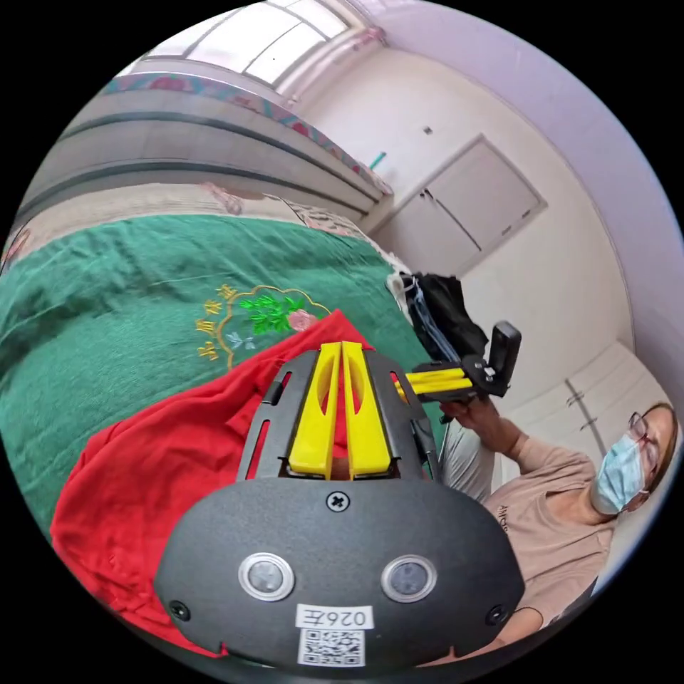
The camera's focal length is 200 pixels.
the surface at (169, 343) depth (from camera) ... 25.5 cm
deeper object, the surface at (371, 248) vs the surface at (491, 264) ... the surface at (491, 264)
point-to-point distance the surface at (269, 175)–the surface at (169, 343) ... 165.3 cm
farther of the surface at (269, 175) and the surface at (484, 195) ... the surface at (484, 195)
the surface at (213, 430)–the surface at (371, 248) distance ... 123.8 cm
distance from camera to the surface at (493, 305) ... 247.0 cm
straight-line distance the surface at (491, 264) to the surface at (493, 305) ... 60.5 cm
